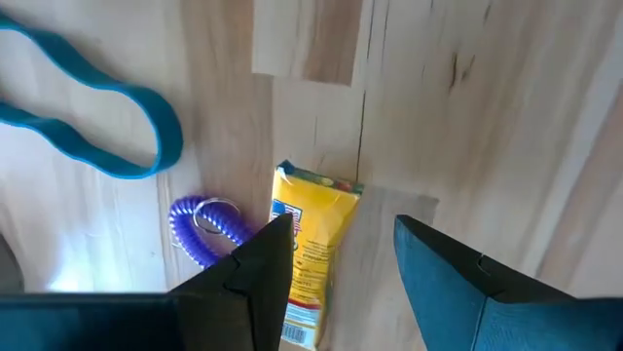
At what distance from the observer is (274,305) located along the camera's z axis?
80mm

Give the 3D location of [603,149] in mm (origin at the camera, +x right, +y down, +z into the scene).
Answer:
(101, -10, 109)

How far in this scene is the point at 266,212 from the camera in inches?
6.18

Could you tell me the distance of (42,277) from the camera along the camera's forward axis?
0.765 feet

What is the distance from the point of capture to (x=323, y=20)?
0.398 feet

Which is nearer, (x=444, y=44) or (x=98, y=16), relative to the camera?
(x=444, y=44)

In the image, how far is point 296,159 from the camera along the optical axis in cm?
14.3

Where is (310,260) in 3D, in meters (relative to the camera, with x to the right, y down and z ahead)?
(-0.001, 0.035, 0.134)

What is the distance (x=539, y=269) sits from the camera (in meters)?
0.128

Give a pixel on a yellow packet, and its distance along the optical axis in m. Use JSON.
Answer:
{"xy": [311, 255], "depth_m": 0.133}

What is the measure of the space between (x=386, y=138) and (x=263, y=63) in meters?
0.061

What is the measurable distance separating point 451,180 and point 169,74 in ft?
0.442

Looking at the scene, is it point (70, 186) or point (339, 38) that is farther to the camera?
point (70, 186)

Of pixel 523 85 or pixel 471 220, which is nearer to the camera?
pixel 523 85

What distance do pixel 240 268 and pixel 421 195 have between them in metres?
0.089

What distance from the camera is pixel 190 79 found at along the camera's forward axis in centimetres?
14.6

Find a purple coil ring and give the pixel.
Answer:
(203, 229)

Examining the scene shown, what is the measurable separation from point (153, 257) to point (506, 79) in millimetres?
203

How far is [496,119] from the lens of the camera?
0.115 m
